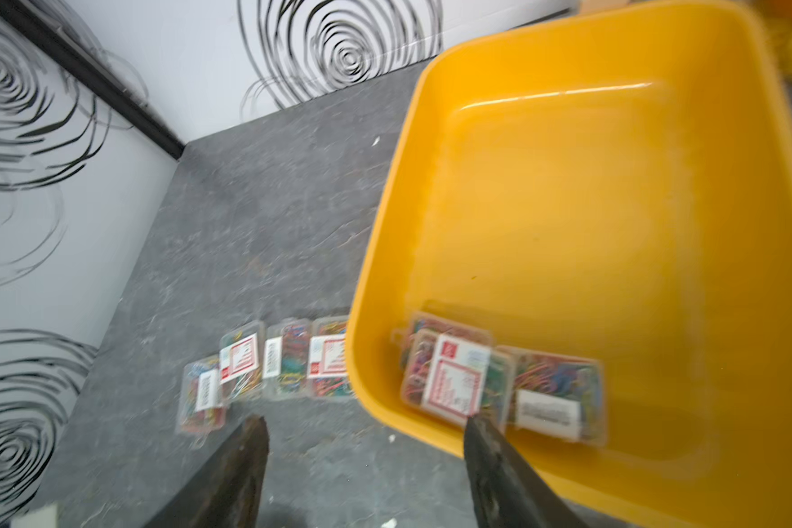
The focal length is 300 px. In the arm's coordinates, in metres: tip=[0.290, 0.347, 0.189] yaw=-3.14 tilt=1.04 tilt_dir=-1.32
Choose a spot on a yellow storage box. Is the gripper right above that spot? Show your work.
Yellow storage box: at (549, 198)
Going straight down, the gripper lands at: (435, 438)
Gap right in the picture ~ 0.114 m
Gap up in the picture ~ 0.184 m
Picture right, in the arm's axes = (cos(yaw), sin(yaw)) = (cos(-3.14), sin(-3.14)) = (-1.000, -0.002)
Picture up, in the arm's axes = (-sin(yaw), cos(yaw)) = (0.002, -1.000)
Move = gap right * picture right + gap up * picture up = 0.114 * (-1.000, -0.002) + 0.184 * (0.002, -1.000) = (-0.114, -0.184) m
Goal = tip + move = (0.290, 0.347) + (-0.114, -0.184) = (0.176, 0.163) m
Length of the move = sqrt((-0.114)**2 + (-0.184)**2) = 0.216 m
Lined up (within 0.02 m)? 0.216 >= 0.02, so no
